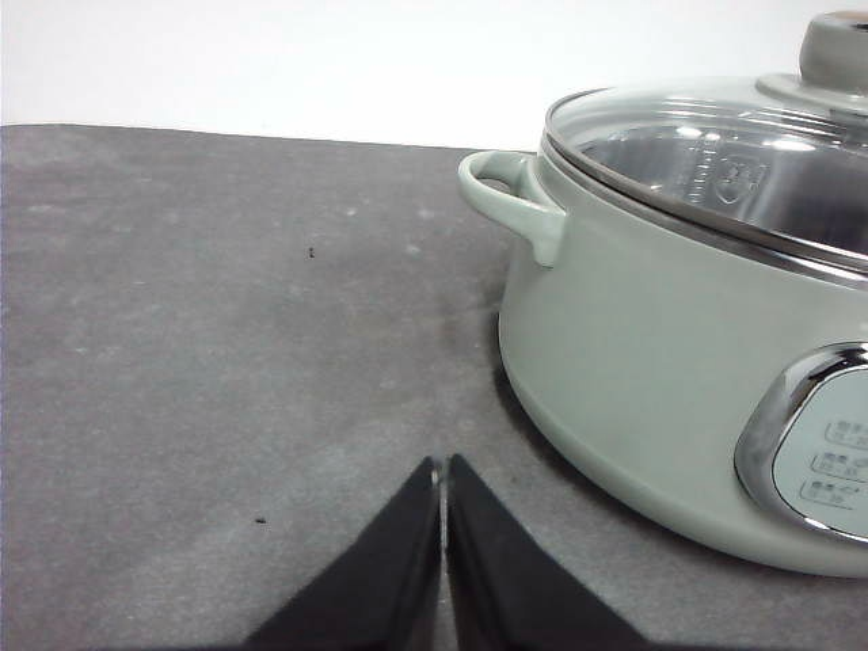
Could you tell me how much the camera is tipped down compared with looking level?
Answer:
approximately 32°
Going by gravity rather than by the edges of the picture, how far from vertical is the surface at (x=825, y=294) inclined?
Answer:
approximately 5°
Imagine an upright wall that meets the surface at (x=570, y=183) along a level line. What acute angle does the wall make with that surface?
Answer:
approximately 15°
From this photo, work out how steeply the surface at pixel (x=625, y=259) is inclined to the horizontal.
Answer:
approximately 86°
